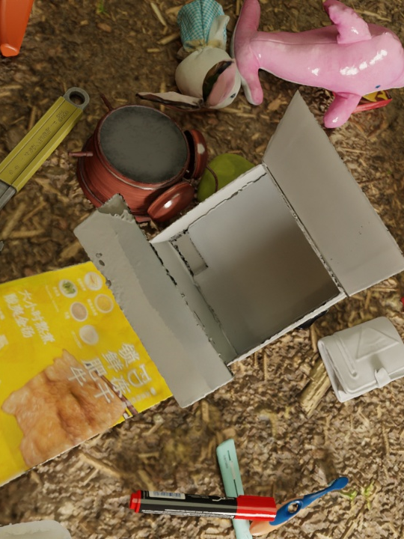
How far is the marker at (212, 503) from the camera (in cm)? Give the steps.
Edges: (129, 502), (276, 509)
Physical size parallel to the image plane ≈ 14.6 cm
Size in the image = sqrt((276 - 129)^2 + (509 - 502)^2) = 147 px
Focal length ≈ 690 px
Distance from the camera = focal length * physical size / size in the image = 690 * 14.6 / 147 = 68.5 cm
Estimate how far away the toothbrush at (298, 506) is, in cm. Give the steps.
Edges: (250, 533), (345, 476)
Physical size parallel to the image plane ≈ 11.9 cm
Size in the image = sqrt((345 - 250)^2 + (533 - 476)^2) = 111 px
Distance from the camera = focal length * physical size / size in the image = 690 * 11.9 / 111 = 74.0 cm
